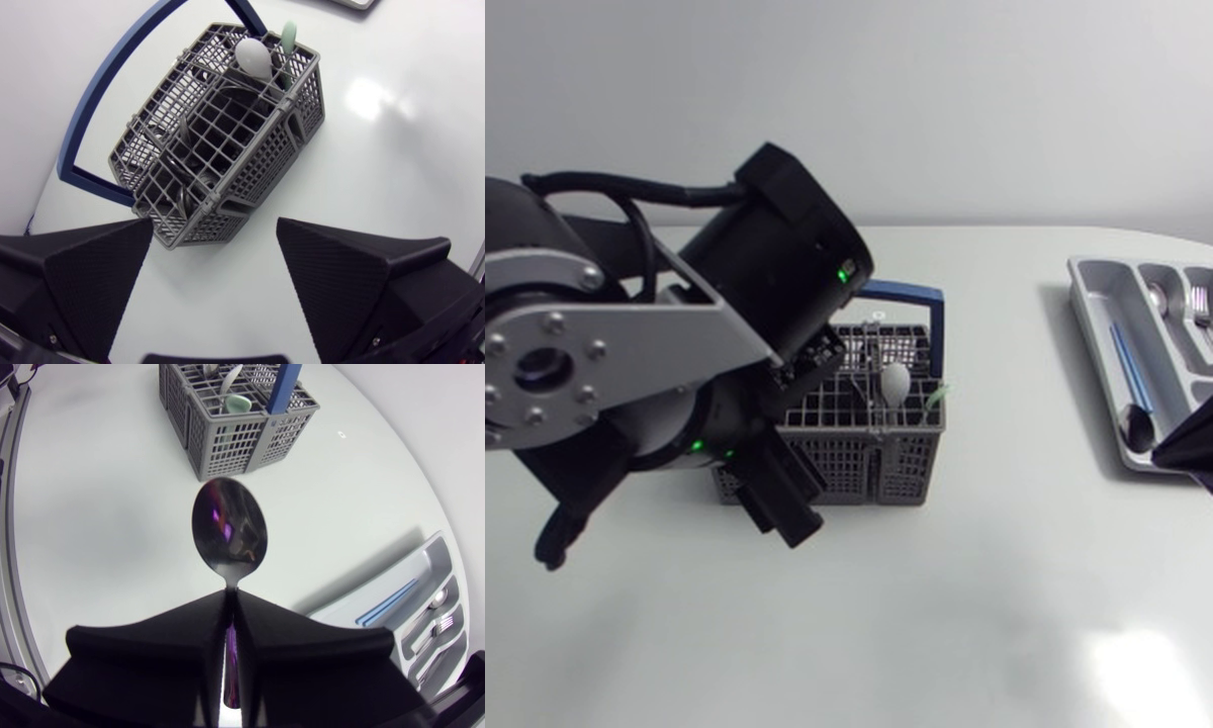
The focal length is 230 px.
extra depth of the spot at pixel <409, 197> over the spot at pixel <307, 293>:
13.7 cm
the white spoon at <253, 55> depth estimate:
16.4 cm
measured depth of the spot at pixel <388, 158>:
23.8 cm
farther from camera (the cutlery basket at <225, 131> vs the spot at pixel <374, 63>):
the spot at pixel <374, 63>
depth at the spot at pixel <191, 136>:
19.7 cm
